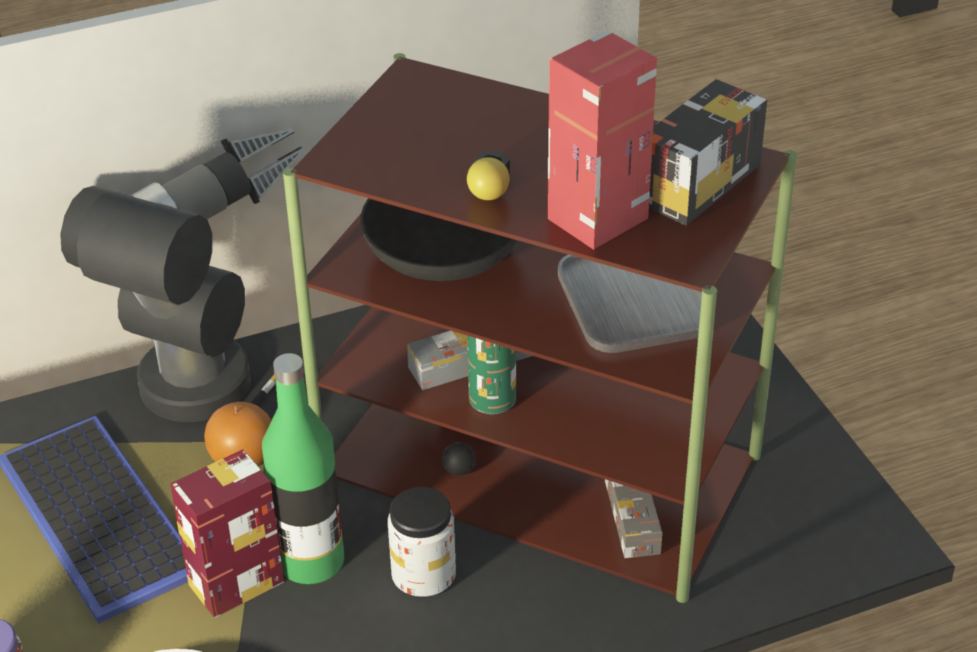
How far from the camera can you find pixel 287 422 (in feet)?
6.104

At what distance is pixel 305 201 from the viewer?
95.96 inches

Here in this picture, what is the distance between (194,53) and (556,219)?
68.5cm

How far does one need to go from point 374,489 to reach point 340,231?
1.693ft

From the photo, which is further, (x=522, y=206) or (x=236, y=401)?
(x=236, y=401)

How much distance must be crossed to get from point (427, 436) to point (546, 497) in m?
0.178

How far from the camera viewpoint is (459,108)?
6.304 ft

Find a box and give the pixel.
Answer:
(704, 150)

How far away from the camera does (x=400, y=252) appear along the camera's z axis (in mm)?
1961

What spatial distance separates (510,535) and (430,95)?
51.3 centimetres

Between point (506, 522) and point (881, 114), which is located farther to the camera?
point (881, 114)

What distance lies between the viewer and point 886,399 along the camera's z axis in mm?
3126

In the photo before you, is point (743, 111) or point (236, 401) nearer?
point (743, 111)

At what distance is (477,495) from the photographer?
209.1cm

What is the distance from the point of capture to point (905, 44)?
4.011m

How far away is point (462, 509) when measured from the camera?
2073mm

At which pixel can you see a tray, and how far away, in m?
[627, 306], 1.888 m

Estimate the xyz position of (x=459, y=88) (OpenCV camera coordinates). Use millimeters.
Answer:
(-32, -261, 1951)

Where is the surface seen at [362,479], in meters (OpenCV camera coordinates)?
(-0.150, 0.184, 2.112)
